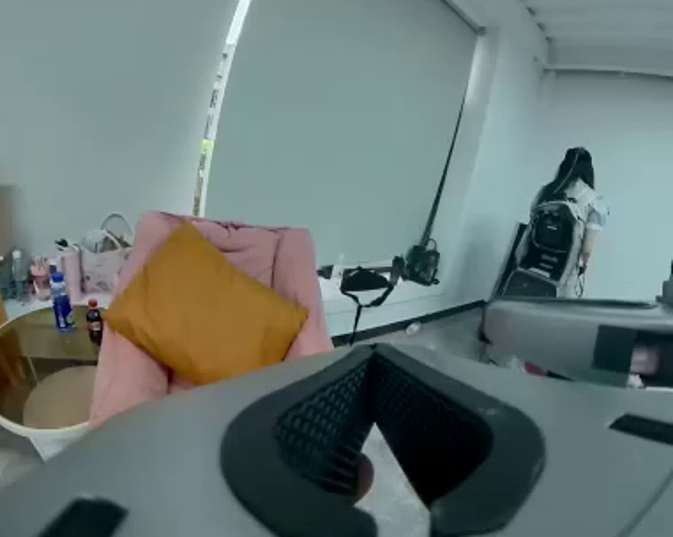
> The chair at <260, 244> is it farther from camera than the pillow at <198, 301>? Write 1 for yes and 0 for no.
1
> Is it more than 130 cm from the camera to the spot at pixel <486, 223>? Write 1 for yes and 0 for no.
1
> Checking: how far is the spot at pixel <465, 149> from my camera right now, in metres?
I'd say 1.777 m.
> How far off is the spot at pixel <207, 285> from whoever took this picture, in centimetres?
That's 73.7 cm.
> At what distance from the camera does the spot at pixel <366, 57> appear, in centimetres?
119.7 cm from the camera.
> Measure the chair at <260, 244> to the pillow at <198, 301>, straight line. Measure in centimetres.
Roughly 33.9 cm in a straight line.
